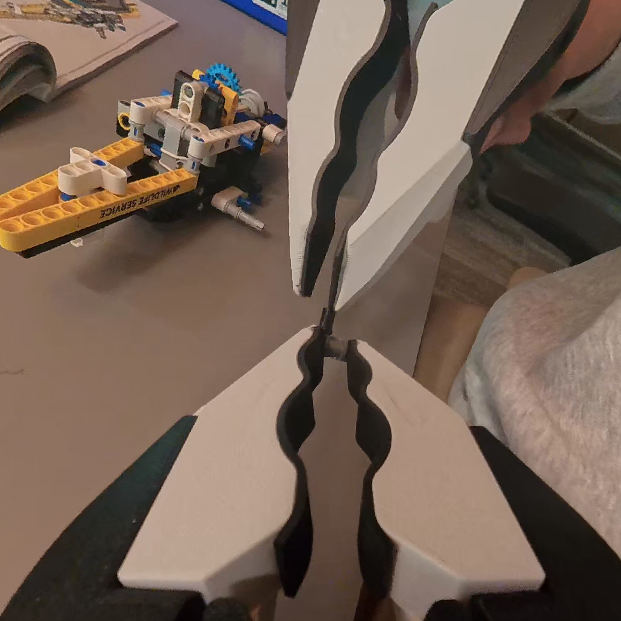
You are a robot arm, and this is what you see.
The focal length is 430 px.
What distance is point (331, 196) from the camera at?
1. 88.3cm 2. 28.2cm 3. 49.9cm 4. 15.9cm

4

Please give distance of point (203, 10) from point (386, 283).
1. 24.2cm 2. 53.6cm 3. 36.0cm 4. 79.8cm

3

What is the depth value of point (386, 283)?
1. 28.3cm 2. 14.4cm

1

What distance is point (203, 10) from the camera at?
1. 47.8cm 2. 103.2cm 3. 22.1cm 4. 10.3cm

1

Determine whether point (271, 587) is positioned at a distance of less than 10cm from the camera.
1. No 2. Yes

2

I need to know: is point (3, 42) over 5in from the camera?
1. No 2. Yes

2

